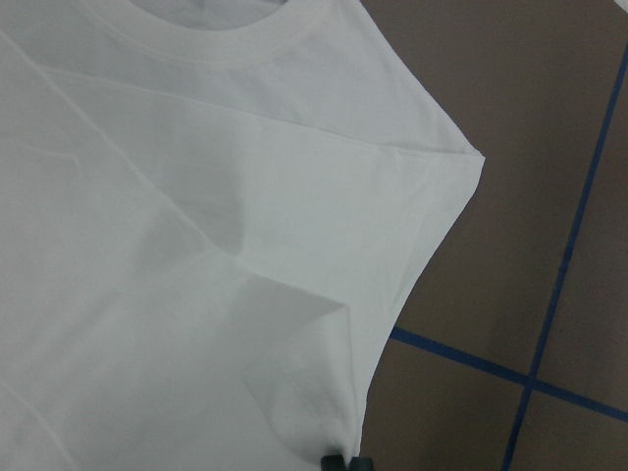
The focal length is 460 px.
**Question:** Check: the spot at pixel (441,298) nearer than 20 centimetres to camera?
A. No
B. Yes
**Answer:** A

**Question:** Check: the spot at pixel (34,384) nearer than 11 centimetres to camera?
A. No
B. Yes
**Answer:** A

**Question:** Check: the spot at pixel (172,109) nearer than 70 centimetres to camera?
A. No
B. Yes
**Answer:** B

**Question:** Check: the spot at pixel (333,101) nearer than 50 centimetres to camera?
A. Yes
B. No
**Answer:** A

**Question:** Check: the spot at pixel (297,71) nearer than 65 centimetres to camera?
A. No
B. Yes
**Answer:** B

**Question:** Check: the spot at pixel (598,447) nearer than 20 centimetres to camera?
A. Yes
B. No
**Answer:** B

